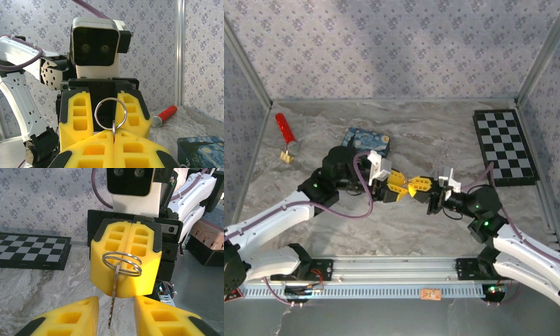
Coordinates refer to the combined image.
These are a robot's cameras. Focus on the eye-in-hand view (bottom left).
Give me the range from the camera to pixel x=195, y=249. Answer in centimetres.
The depth is 68.9 cm.
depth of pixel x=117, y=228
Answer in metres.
0.107 m from the camera.
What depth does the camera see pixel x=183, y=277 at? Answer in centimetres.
Looks like 56.9 cm.
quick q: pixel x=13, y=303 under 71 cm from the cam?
yes
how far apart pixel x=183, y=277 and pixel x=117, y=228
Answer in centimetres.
They're about 56.3 cm apart.
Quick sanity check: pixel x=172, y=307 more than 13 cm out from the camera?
no
